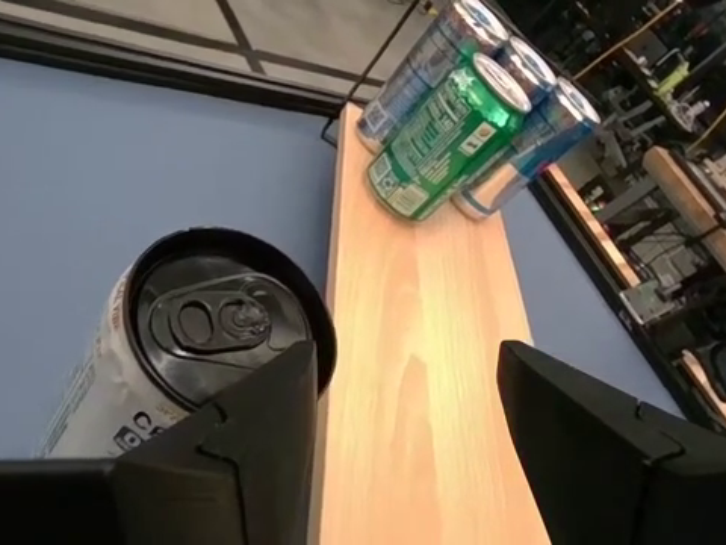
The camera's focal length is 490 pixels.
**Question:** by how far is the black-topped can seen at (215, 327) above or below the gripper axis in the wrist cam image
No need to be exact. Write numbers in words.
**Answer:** Up five millimetres

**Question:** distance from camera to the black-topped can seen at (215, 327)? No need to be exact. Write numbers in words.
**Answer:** One hundred fourteen millimetres

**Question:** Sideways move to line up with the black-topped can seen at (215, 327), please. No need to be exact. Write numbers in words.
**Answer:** Left forty-four millimetres

